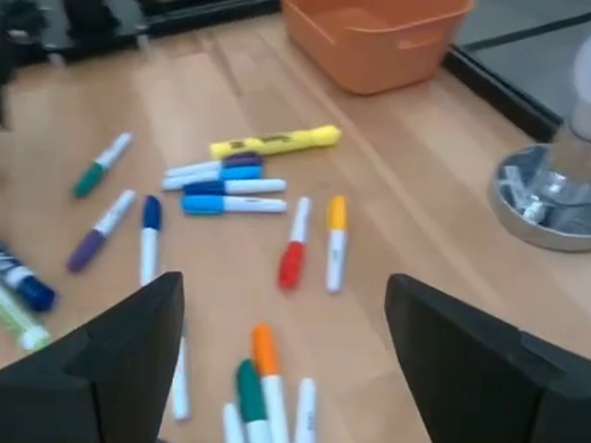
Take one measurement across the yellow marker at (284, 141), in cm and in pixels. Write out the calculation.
Actual size ≈ 12.2 cm
Edge pixels: (212, 153), (341, 133)
Size in pixels = √((341 − 212)² + (153 − 133)²) = 131 px
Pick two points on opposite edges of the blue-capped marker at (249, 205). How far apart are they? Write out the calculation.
Actual size ≈ 8.6 cm
Edge pixels: (182, 205), (286, 205)
Size in pixels = 286 − 182 = 104 px
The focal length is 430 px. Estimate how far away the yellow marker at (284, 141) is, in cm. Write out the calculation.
Distance from the camera = focal length × actual size / size in pixels = 430 × 12.2 / 131 = 40.0 cm
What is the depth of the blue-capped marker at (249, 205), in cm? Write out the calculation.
Distance from the camera = focal length × actual size / size in pixels = 430 × 8.6 / 104 = 35.6 cm
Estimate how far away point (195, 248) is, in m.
0.34
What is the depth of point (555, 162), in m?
0.32
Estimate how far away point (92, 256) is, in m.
0.34
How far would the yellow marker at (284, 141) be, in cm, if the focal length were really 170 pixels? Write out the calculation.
Distance from the camera = focal length × actual size / size in pixels = 170 × 12.2 / 131 = 15.8 cm
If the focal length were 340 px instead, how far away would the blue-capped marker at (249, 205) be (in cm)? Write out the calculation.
Distance from the camera = focal length × actual size / size in pixels = 340 × 8.6 / 104 = 28.1 cm
